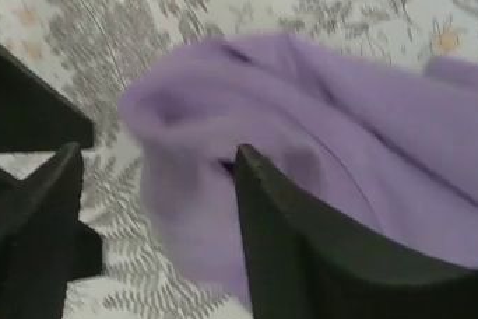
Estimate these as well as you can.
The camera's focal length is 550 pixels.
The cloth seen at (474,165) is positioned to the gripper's right.
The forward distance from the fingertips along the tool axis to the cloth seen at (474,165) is 6.8 cm.
